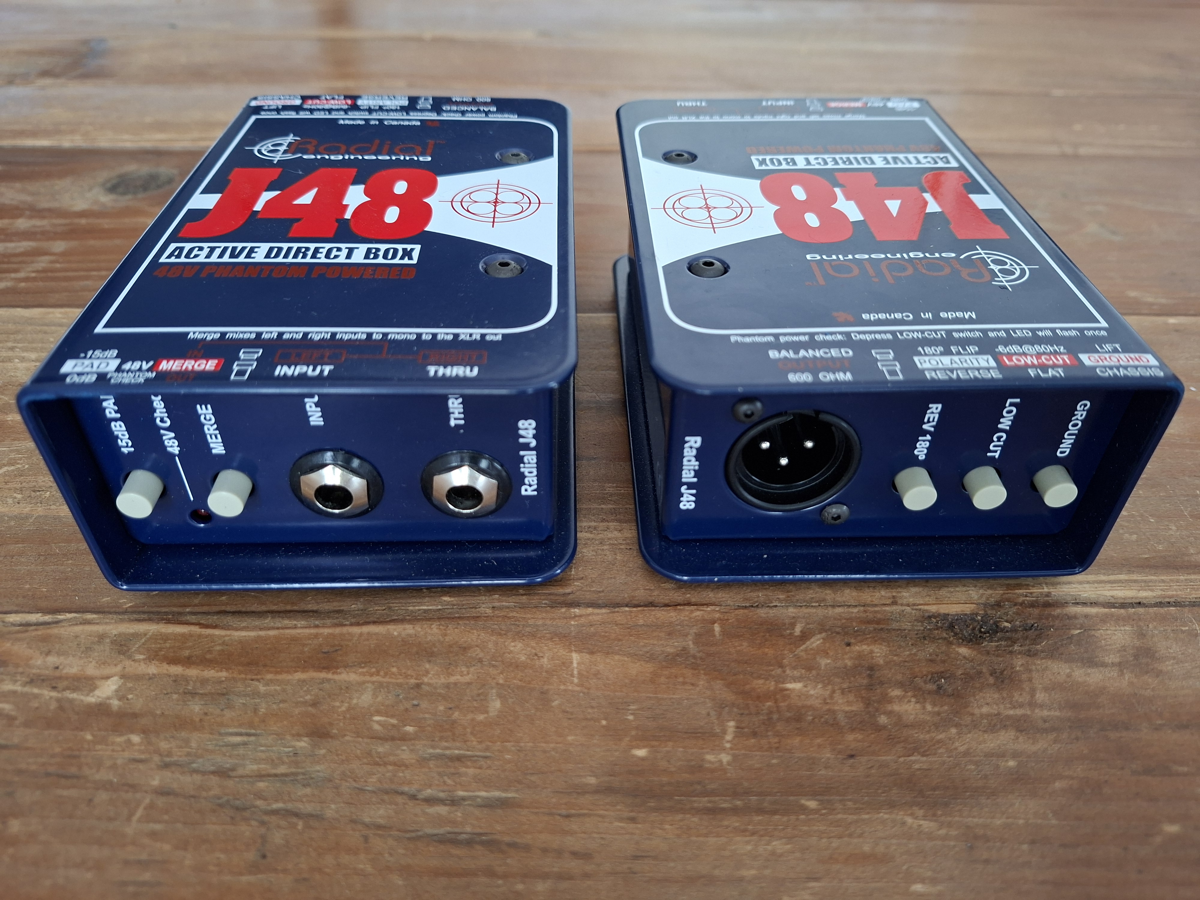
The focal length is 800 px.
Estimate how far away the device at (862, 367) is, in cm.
18.5
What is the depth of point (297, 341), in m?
0.157
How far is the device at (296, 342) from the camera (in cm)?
18.1
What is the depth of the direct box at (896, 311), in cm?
18.5
